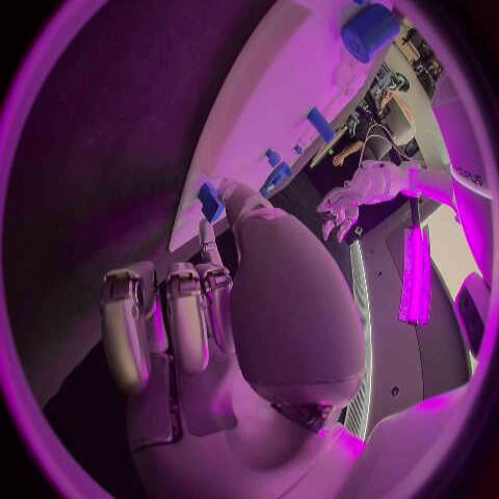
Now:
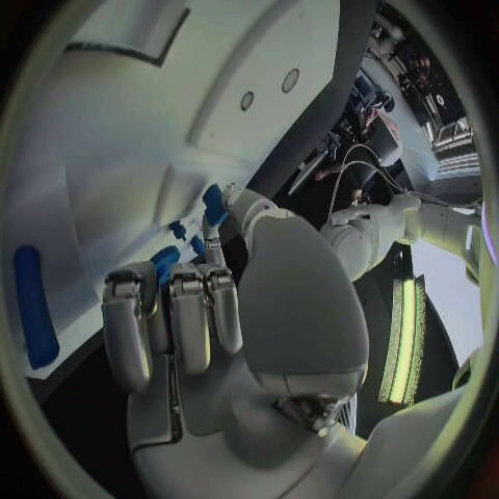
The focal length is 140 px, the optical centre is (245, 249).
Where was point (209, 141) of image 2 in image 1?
[327, 113]
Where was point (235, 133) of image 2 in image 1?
[330, 112]
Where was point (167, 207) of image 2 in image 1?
[308, 133]
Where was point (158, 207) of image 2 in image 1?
[305, 132]
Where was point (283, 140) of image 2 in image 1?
[334, 117]
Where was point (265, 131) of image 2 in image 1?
[334, 112]
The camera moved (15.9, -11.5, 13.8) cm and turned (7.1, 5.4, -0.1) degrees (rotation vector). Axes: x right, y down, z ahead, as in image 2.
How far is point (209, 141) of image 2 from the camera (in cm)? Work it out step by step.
Same point in image 1: (327, 113)
Lens distortion: too large to triangulate
Estimated depth ≈ 8.8 cm
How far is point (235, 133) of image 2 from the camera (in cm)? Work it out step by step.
Same point in image 1: (330, 112)
Lens distortion: too large to triangulate
Estimated depth ≈ 10.2 cm
